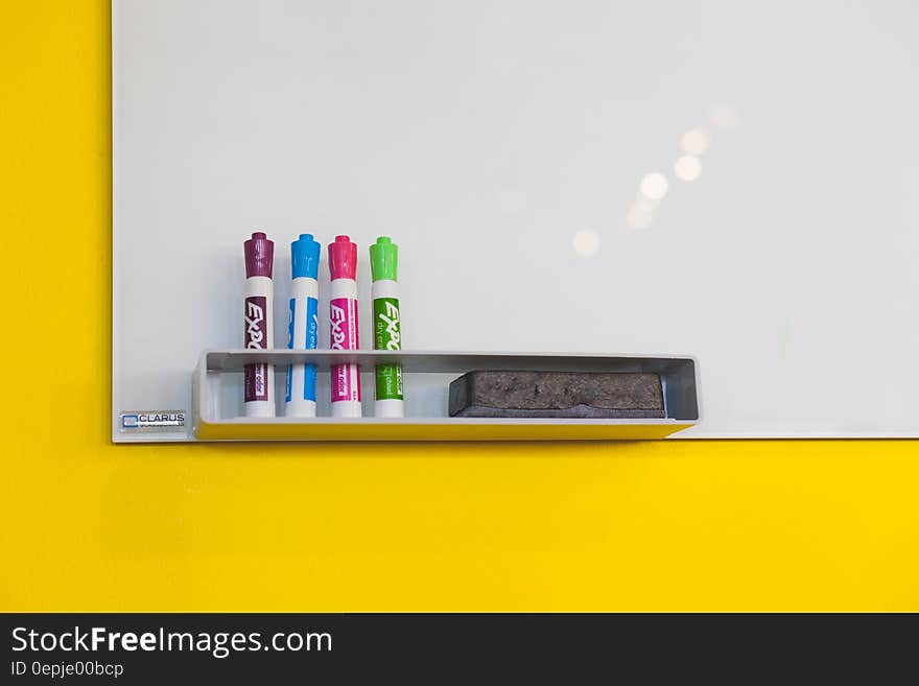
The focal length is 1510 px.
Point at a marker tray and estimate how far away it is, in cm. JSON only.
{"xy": [427, 395], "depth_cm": 103.9}
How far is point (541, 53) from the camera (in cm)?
111.2
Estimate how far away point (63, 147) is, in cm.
104.5
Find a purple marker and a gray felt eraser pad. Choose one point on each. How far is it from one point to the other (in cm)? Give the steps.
Purple marker: pixel (259, 325), depth ≈ 99.7 cm
Gray felt eraser pad: pixel (558, 396), depth ≈ 97.9 cm
Offset in the image plane ≈ 20.2 cm
Depth offset = 99.7 − 97.9 = 1.8 cm
Total distance = √(offset in the image plane² + depth offset²) = √(20.2² + 1.8²) = 20.3 cm
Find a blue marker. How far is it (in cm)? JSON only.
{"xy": [303, 324], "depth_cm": 100.2}
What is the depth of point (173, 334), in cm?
102.5
